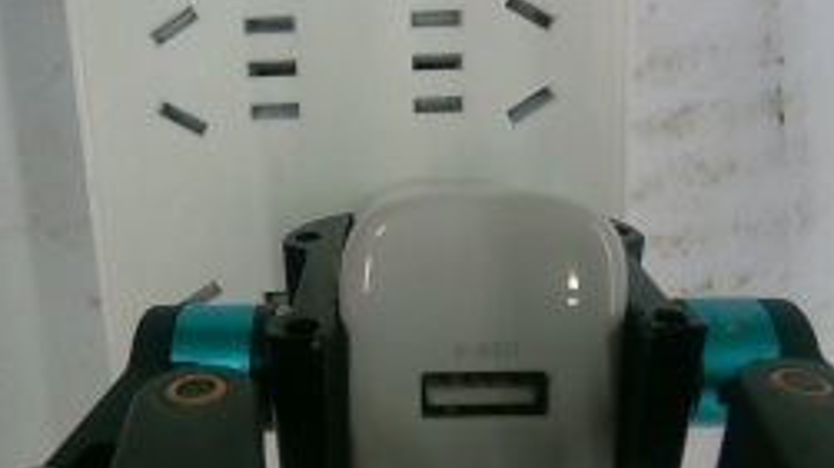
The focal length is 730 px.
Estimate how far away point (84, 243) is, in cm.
14.5
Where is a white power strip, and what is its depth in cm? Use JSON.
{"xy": [327, 58], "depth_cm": 11.1}
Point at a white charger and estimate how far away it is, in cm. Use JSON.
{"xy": [483, 273], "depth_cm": 8.7}
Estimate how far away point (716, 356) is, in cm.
8.9
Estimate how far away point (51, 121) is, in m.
0.140
